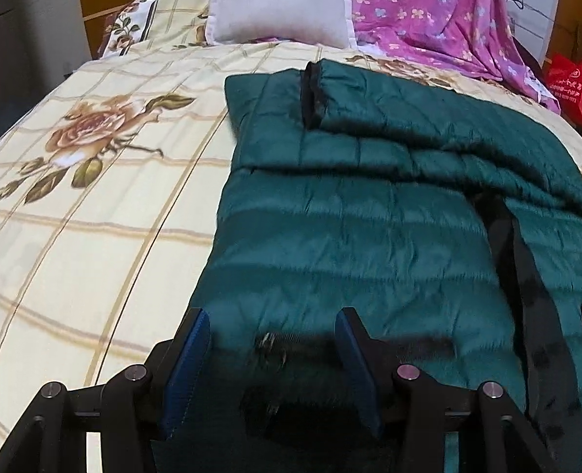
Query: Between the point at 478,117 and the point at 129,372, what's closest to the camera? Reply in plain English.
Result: Comparing the point at 478,117 and the point at 129,372, the smaller distance from the camera belongs to the point at 129,372.
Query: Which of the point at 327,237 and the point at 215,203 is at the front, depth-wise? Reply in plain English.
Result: The point at 327,237 and the point at 215,203 differ in depth, and the closer of them is the point at 327,237.
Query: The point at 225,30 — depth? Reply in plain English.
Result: The depth at the point at 225,30 is 0.634 m.
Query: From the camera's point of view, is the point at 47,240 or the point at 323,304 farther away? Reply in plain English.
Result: Comparing the point at 47,240 and the point at 323,304, the more distant object is the point at 47,240.
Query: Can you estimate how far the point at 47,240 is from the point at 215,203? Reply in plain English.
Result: The distance separating the point at 215,203 and the point at 47,240 is roughly 0.168 m.
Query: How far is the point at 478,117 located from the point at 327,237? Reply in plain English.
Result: The point at 478,117 and the point at 327,237 sit about 0.217 m from each other.
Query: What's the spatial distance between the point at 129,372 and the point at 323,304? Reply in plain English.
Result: The point at 323,304 lies at a distance from the point at 129,372 of about 0.111 m.
